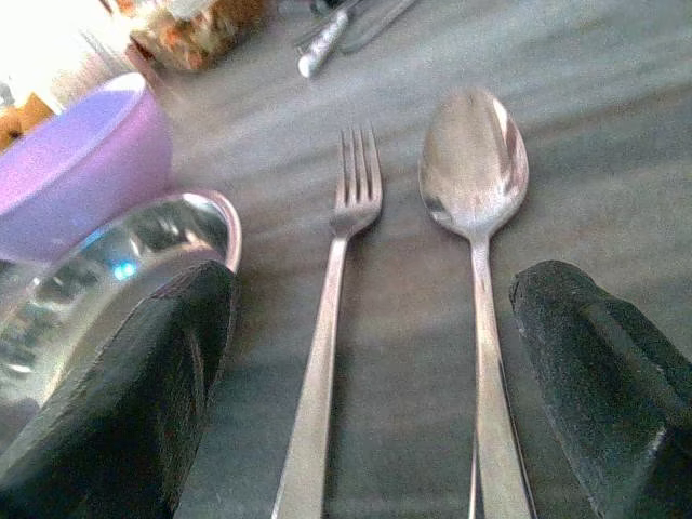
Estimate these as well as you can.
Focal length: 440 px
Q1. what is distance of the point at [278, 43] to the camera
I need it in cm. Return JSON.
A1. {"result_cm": 36.1}

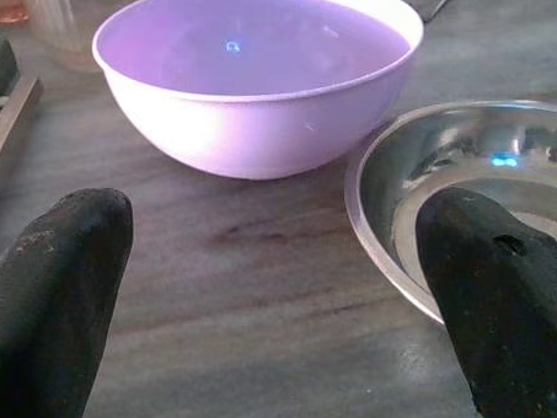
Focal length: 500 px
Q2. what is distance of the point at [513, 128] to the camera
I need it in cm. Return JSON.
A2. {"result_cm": 21.4}

